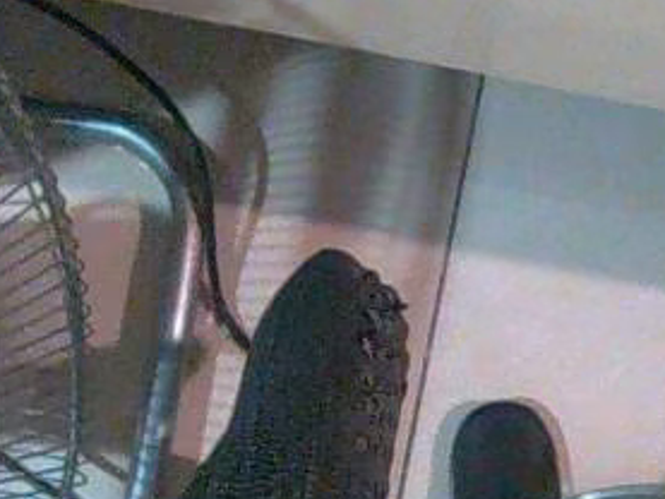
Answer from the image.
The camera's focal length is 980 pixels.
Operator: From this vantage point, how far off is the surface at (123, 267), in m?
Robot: around 0.644 m
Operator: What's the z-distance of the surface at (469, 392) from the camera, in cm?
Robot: around 62.3 cm
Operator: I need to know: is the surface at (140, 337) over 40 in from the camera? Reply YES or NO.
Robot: NO
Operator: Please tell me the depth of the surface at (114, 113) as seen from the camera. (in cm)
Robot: around 64.1 cm
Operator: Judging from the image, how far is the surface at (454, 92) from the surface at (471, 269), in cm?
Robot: around 11.7 cm
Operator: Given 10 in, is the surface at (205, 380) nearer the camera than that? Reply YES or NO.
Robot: NO
